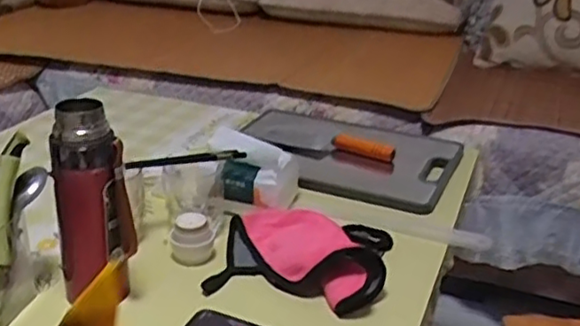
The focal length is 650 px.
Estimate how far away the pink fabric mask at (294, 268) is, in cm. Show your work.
Endpoints: (226, 247), (387, 273)
Actual size: about 18.9 cm
Size in the image = sqrt((387 - 226)^2 + (273 - 247)^2) = 163 px
Distance from the camera = focal length * actual size / size in the image = 650 * 18.9 / 163 = 75.4 cm
